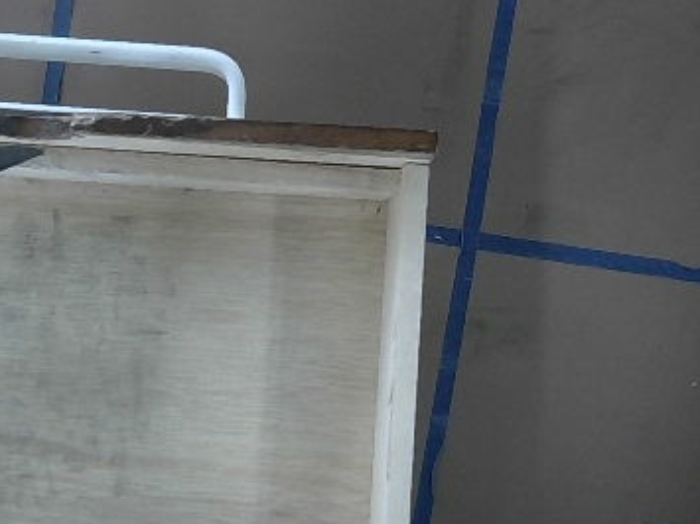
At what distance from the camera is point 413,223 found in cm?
37.0

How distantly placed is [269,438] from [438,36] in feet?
0.800

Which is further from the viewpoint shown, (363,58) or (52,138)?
(363,58)

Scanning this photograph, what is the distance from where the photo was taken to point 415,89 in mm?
512

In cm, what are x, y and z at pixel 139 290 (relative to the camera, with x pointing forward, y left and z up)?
(40.7, 9.5, -1.3)

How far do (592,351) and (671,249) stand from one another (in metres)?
0.073

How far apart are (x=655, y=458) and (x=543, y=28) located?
0.254 metres

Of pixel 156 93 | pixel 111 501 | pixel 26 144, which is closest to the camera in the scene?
pixel 26 144

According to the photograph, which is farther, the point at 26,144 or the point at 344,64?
the point at 344,64

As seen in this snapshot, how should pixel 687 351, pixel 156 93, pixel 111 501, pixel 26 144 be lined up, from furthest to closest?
pixel 687 351 > pixel 156 93 > pixel 111 501 > pixel 26 144

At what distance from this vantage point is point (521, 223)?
1.717ft

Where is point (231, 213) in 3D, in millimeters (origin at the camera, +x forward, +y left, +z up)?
(409, 53, 22)

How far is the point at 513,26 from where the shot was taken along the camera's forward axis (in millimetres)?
511

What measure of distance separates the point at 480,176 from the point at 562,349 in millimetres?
110

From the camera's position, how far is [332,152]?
1.153 ft

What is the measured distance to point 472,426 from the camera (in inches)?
21.05

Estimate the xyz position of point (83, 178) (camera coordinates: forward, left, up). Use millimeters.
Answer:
(392, 117, 37)

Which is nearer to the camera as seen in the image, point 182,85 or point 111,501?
point 111,501

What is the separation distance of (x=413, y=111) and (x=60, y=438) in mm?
257

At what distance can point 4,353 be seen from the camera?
0.401 metres

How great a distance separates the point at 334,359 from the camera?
410 millimetres

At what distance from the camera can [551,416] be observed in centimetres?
53.7

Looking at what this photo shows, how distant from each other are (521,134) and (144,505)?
0.283 m
